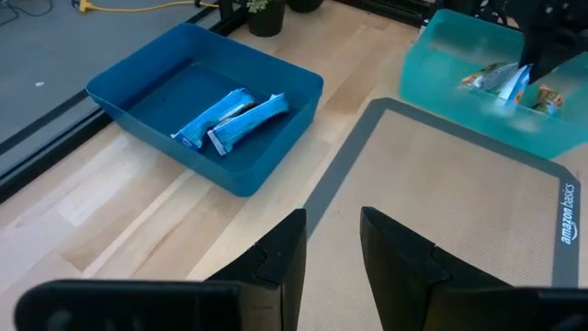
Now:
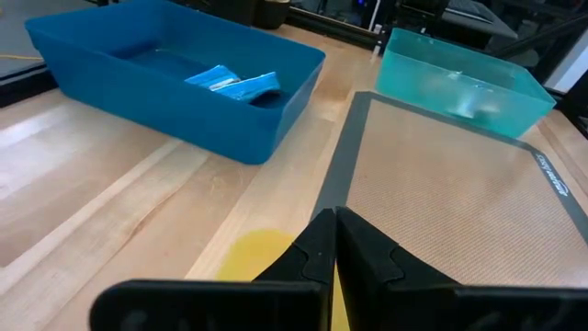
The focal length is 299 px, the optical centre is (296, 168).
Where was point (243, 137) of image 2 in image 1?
[230, 182]
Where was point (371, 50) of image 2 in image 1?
[418, 28]
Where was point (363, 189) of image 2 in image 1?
[331, 225]
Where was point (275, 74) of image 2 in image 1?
[282, 95]
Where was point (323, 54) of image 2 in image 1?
[322, 79]
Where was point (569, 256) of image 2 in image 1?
hidden
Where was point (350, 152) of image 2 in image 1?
[335, 181]
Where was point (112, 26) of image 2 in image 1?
[150, 61]
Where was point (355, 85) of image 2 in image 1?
[376, 87]
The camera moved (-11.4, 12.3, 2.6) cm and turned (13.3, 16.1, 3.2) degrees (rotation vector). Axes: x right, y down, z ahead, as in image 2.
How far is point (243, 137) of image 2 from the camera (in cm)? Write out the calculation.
In image 1: (230, 182)
Lens distortion: small
Without the rotation = (230, 182) rotated by (-13.3, -16.1, -3.2) degrees = (131, 267)
Parallax in y = 267 − 137 = 130 px
Pixels from centre = 267 − 168 = 99 px
Depth = (focal length × move down − pixels from centre × move ahead) / parallax = (299 × 12.3 − 99 × 2.6) / 130 = (3677.7 − 257.4) / 130 = 3420.3 / 130 = 26.3 cm
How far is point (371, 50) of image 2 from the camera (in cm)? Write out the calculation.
In image 1: (418, 28)
Lens distortion: small
Without the rotation = (418, 28) rotated by (-13.3, -16.1, -3.2) degrees = (317, 108)
Parallax in y = 108 − 50 = 58 px
Pixels from centre = 108 − 168 = -60 px
Depth = (focal length × move down − pixels from centre × move ahead) / parallax = (299 × 12.3 − (-60) × 2.6) / 58 = (3677.7 − (-156)) / 58 = 3833.7 / 58 = 66.1 cm
